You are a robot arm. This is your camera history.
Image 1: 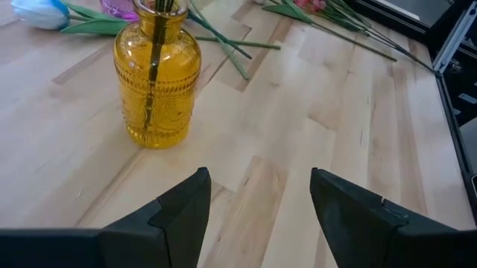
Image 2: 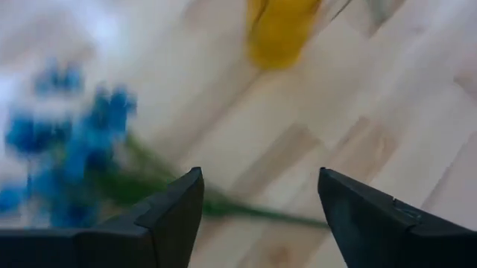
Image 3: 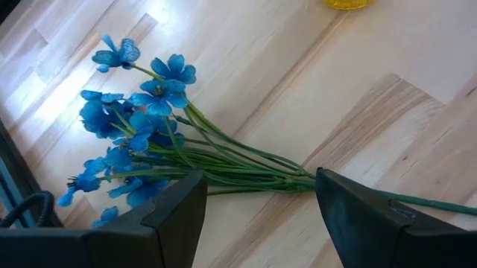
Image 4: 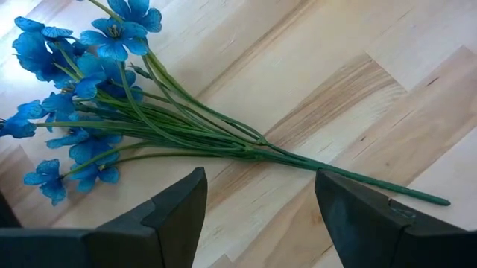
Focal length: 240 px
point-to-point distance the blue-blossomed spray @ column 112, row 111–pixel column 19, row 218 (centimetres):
12
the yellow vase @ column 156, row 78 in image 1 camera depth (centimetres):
17
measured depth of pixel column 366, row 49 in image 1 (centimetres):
47
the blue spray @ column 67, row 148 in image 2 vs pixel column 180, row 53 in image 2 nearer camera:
blue spray @ column 67, row 148 in image 2
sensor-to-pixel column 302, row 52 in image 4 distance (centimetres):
18
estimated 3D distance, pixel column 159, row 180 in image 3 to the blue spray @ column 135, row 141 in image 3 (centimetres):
4
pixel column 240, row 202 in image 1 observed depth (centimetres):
22
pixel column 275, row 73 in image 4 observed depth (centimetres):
18
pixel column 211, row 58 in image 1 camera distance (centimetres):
33
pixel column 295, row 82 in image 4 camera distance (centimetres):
17
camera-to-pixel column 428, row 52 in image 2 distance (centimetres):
25
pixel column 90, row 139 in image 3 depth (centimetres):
24
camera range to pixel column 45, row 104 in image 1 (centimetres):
23
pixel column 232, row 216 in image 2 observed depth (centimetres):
20
